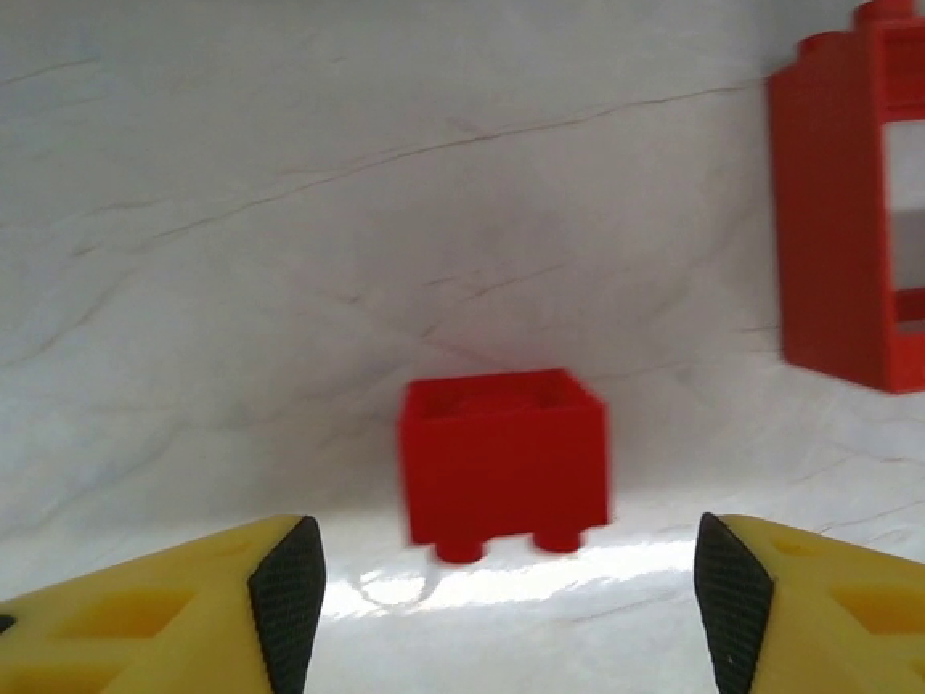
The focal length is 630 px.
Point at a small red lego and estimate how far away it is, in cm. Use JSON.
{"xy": [501, 458], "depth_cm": 9.3}
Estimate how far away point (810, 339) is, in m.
0.119
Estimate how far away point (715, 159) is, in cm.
12.4
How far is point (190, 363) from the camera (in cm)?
11.7
